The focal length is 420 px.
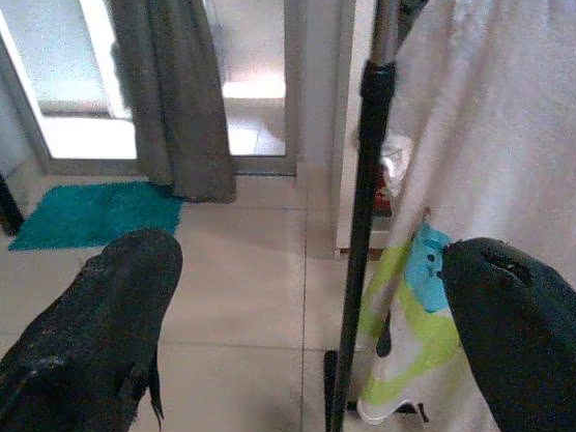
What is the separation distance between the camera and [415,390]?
0.551 metres

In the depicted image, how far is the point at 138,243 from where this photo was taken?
8.7 cm

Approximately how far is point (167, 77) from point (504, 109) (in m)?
0.927

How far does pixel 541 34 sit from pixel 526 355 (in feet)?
1.016

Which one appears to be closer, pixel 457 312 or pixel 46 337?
pixel 46 337

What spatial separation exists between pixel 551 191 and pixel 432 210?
0.325 ft

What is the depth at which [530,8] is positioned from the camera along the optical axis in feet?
0.989

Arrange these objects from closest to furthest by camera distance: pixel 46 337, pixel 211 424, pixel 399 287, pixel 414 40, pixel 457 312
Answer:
pixel 46 337 → pixel 457 312 → pixel 414 40 → pixel 399 287 → pixel 211 424

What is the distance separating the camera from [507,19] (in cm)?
31.1

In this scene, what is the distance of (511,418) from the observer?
7.8cm

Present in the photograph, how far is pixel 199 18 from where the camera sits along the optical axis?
0.997m

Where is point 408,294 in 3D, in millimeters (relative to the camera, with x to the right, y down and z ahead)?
(128, 84, 451)

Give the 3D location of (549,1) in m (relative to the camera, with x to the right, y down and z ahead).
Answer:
(0.179, -0.147, 0.295)

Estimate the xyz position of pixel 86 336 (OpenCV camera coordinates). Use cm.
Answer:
(-3.0, 1.8, 6.2)

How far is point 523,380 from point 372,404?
576mm

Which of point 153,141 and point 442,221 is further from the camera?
point 153,141

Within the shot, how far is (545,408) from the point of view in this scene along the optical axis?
0.069 m

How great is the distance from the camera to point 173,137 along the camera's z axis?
1.188 meters

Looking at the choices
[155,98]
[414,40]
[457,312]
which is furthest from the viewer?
[155,98]

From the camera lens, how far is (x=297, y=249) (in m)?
1.232

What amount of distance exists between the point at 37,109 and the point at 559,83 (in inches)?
59.44

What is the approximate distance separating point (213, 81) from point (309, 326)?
67.1 centimetres
